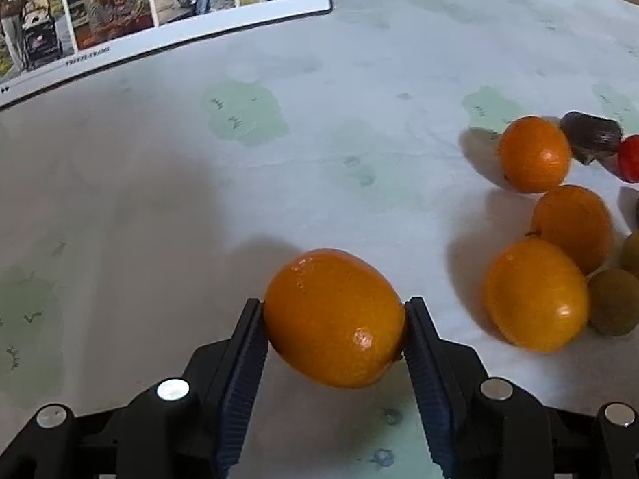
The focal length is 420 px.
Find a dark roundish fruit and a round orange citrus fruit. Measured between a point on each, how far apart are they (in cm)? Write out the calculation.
Dark roundish fruit: at (614, 288), depth ≈ 13.9 cm
Round orange citrus fruit: at (333, 316), depth ≈ 10.2 cm
Gap in the image plane ≈ 11.3 cm
Depth gap = 13.9 - 10.2 = 3.7 cm
Distance = √(gap in the image plane² + depth gap²) = √(11.3² + 3.7²) = 11.9 cm
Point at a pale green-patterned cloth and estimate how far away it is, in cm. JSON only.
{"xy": [51, 248], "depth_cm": 16.4}
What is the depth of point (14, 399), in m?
0.114
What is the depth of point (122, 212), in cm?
18.2
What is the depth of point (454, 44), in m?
0.305
